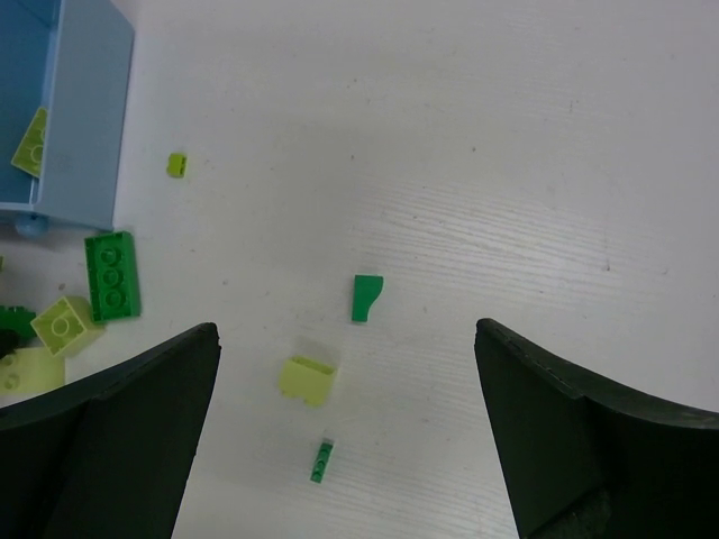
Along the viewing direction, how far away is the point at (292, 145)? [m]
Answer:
0.330m
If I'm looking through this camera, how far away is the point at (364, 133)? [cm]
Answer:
32.6cm
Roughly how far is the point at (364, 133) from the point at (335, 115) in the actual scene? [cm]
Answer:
2.6cm
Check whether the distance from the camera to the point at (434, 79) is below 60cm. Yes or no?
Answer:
yes
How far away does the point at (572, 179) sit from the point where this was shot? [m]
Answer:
0.310m
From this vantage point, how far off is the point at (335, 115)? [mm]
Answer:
329mm
